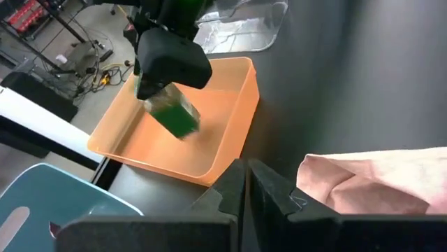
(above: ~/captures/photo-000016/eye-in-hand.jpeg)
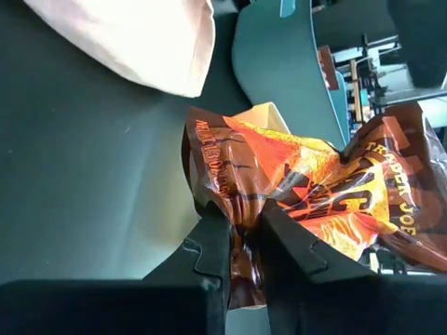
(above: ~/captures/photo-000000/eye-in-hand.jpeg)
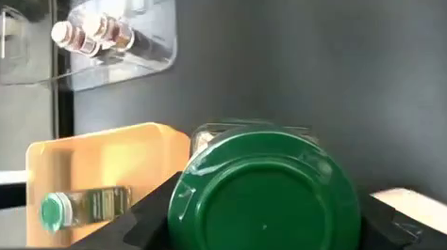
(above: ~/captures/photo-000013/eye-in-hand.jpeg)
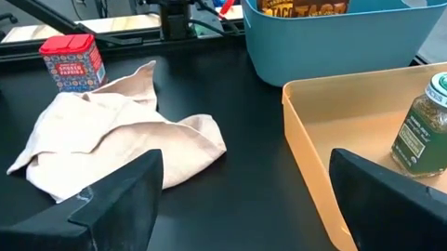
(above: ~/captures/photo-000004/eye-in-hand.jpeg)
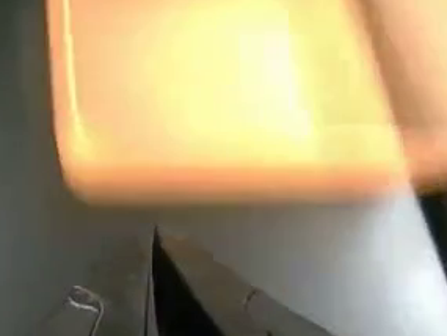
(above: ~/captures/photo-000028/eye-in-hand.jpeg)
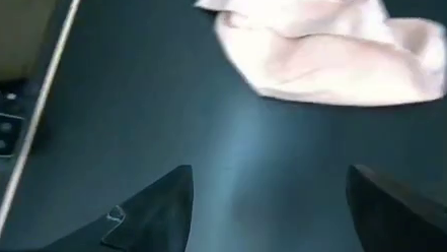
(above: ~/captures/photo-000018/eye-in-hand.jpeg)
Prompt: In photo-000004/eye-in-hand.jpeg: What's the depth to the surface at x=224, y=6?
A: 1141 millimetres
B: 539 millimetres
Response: B

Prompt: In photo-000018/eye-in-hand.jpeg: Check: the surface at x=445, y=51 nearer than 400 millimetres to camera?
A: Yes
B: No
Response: A

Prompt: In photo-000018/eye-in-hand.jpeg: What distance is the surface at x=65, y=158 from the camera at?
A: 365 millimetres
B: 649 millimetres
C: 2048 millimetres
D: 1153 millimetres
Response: A

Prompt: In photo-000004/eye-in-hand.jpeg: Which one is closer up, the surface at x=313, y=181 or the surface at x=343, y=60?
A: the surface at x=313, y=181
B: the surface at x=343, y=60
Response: A

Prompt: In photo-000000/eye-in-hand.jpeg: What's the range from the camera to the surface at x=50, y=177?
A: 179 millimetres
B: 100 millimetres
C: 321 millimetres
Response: A

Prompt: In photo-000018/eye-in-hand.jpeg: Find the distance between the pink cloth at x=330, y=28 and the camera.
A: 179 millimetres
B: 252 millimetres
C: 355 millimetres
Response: B

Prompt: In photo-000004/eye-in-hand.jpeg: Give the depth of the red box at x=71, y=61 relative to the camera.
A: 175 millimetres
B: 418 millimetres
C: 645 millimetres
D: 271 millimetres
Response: B

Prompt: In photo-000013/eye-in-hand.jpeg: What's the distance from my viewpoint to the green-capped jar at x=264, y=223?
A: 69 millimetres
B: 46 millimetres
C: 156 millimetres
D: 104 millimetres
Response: A

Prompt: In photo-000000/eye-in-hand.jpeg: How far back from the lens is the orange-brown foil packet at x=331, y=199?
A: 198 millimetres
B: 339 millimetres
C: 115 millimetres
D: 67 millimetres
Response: C

